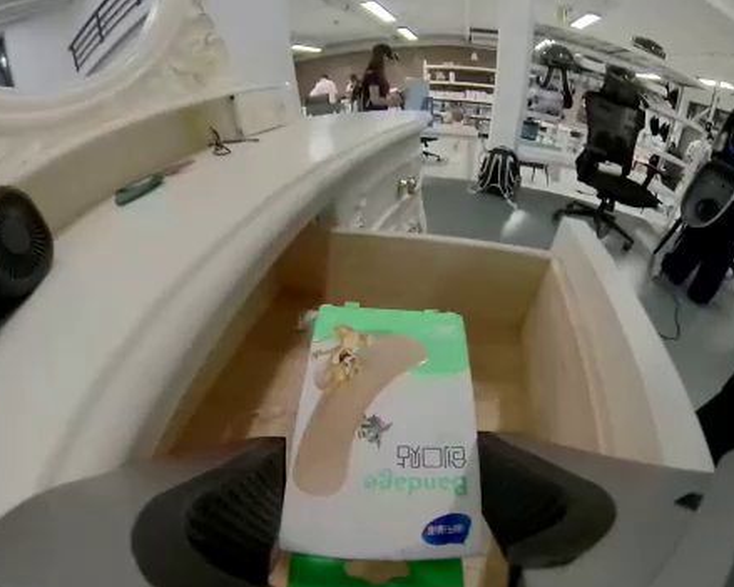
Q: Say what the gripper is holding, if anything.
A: The gripper is holding a white and green box of bandages.
Q: closest to cam between pixel column 310, row 316 and pixel column 586, row 198?
A: Pixel column 310, row 316.
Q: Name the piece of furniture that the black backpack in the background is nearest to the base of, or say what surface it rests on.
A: It rests on the floor.
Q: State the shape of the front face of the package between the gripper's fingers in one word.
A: Rectangular
Q: Could you tell me how far apart pixel column 163, row 313 and pixel column 310, row 316 really are (metres)?
A: 0.173 meters.
Q: How far off is the spot at column 385, row 430 from whoever took this picture (metres)?
A: 0.079 meters.
Q: What depth would a depth sensor at the camera report for pixel column 398, row 204 (metres)?
A: 0.401 meters.
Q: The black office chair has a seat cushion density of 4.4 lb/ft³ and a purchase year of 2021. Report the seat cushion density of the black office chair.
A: The seat cushion density of the black office chair is 4.4 lb/ft³.
